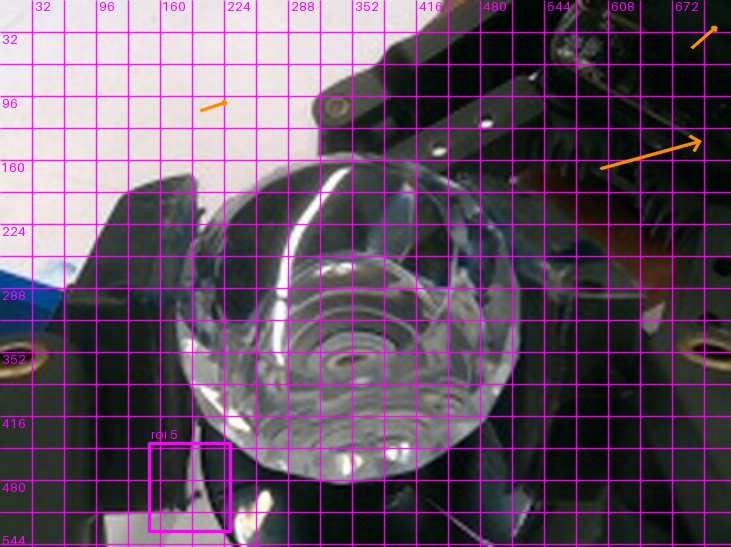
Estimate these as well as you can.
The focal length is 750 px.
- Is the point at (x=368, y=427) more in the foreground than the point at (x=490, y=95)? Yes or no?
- Yes
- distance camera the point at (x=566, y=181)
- 16.0 centimetres
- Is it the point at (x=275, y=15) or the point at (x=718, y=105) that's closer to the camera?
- The point at (x=718, y=105)
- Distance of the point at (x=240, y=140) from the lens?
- 33.2 centimetres
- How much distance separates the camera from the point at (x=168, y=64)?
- 36.9 centimetres
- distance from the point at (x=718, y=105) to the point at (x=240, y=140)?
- 23.0 centimetres
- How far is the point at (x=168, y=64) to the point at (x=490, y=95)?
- 25.9 centimetres
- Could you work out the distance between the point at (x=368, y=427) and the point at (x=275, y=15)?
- 36.7 centimetres
